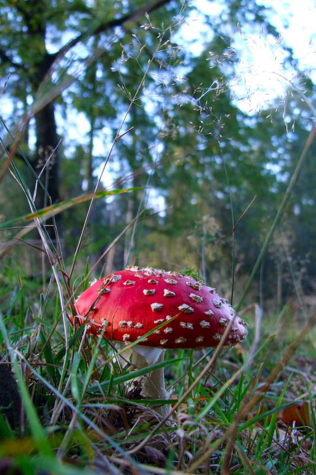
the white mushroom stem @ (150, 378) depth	13.0 in.
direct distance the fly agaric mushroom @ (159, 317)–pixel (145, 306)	0.5 in.
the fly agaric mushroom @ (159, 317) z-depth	11.2 in.
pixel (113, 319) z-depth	11.5 in.
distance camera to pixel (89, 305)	12.1 in.
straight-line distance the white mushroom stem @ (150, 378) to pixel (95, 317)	2.7 in.
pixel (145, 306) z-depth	11.4 in.
